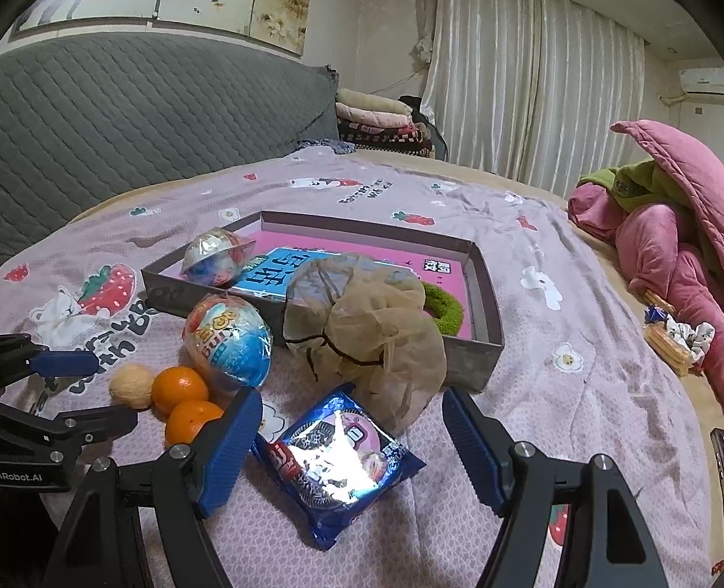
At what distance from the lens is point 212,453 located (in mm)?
69

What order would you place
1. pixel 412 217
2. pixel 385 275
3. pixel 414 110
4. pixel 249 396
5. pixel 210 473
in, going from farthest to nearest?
pixel 414 110 > pixel 412 217 > pixel 385 275 > pixel 249 396 > pixel 210 473

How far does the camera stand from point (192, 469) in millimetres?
62

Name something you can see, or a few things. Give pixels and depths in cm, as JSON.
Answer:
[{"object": "green scrunchie", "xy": [443, 303], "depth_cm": 23.8}, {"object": "grey quilted headboard", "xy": [139, 111], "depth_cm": 55.0}, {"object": "blue cookie packet", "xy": [338, 462], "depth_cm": 11.6}]

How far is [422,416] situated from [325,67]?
216.2 centimetres

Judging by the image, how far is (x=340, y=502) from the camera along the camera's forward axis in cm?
10.2

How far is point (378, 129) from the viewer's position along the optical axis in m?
1.766

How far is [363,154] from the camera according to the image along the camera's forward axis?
1447mm

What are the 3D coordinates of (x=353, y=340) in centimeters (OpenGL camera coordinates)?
(-0.4, -2.3, -14.3)

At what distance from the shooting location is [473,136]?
7.655ft

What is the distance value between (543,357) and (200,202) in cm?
61.9

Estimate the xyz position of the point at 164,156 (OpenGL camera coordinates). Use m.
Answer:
(-0.593, 0.429, -0.691)

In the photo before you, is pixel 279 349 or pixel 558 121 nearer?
pixel 279 349

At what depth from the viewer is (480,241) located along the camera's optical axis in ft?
1.519

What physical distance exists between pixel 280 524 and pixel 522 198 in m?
0.991

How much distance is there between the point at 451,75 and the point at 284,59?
1.641 meters

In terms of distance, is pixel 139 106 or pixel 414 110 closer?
pixel 139 106

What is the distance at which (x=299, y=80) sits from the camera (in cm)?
128.1
